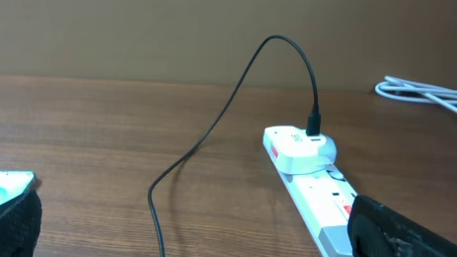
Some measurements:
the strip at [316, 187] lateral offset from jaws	right 12.8 centimetres
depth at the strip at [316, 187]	33.9 centimetres
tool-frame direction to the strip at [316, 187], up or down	down
